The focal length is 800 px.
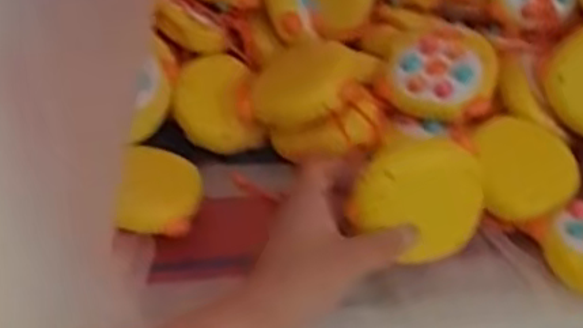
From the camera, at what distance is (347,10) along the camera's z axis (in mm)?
747

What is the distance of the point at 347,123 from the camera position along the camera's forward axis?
62.5 centimetres

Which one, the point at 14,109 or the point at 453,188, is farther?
the point at 453,188

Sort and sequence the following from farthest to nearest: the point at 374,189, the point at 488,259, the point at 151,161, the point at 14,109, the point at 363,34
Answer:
the point at 363,34 > the point at 151,161 > the point at 488,259 > the point at 374,189 > the point at 14,109

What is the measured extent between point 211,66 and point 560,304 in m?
0.331

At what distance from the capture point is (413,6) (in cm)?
74.8

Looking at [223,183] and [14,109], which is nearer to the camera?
[14,109]

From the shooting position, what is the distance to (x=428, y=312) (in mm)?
525

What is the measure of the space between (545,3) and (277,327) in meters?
0.427

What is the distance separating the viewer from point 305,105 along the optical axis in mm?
612

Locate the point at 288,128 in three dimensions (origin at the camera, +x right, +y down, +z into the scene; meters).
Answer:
(-0.002, -0.027, 0.621)

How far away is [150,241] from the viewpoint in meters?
0.559

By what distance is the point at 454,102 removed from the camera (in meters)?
0.616

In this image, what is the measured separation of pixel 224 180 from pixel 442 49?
20.2 centimetres

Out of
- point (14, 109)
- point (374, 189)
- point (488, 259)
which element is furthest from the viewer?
point (488, 259)

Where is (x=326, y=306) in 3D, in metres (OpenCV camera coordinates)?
(0.021, 0.085, 0.482)

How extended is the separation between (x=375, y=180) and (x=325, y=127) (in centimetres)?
13.5

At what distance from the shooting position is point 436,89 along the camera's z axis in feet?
2.019

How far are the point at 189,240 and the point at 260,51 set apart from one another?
0.201m

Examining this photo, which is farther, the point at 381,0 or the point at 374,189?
the point at 381,0

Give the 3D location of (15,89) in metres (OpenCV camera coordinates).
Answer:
(-0.124, -0.034, 0.360)

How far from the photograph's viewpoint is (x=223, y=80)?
2.191 feet

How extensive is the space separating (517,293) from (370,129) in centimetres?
17.6
